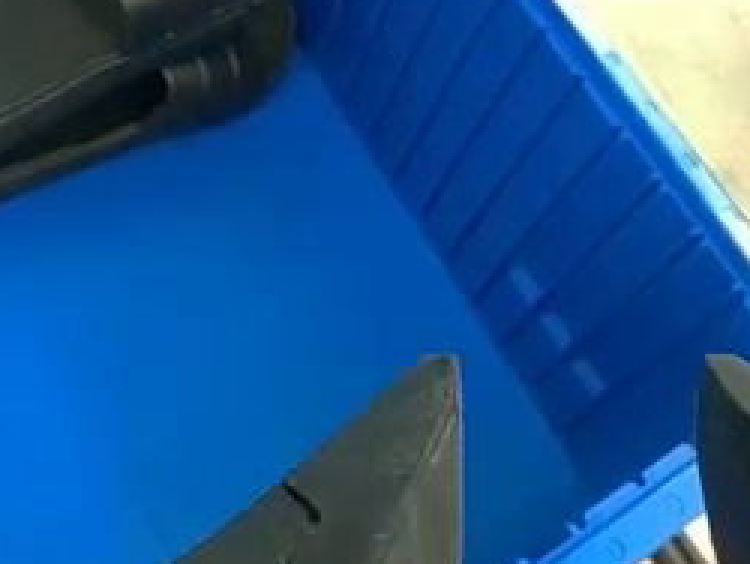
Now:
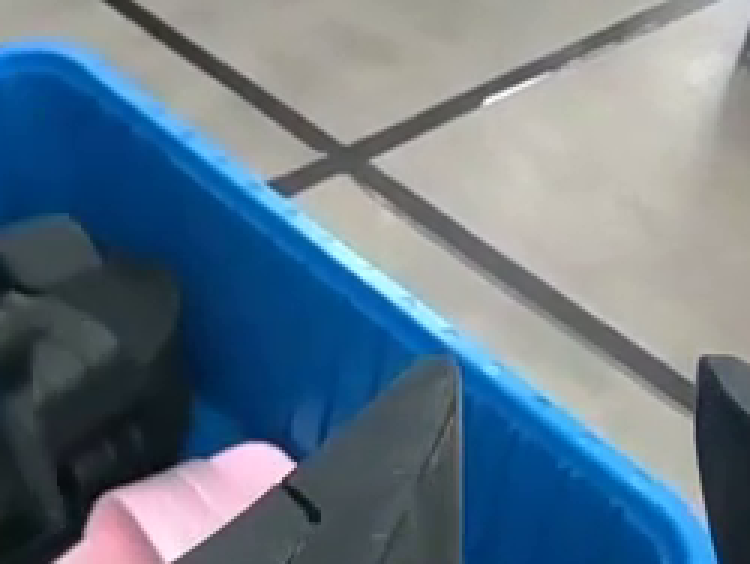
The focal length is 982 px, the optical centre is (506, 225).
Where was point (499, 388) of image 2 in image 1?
[649, 131]
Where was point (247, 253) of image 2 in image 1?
out of view
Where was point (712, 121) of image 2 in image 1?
out of view
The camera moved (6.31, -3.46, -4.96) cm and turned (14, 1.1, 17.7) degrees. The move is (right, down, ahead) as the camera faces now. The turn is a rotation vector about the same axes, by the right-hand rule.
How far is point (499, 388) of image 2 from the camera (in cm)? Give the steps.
Same point in image 1: (649, 131)
Lens distortion: small
Corrected for the turn = (649, 131) rotated by (-14, -1.1, -17.7) degrees = (632, 332)
Shift in x = 632 - 499 = 133 px
Pixels from centre = 632 - 506 = 126 px
Depth = (focal length · move right - pixels from centre · move ahead) / shift = (982 · 6.31 - 126 · (-4.96)) / 133 = (6196.42 - (-624.96)) / 133 = 6821.38 / 133 = 51.3 cm
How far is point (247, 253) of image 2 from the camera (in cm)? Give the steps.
Same point in image 1: out of view, so can't triangulate
Depth by eye ≈ 60.3 cm
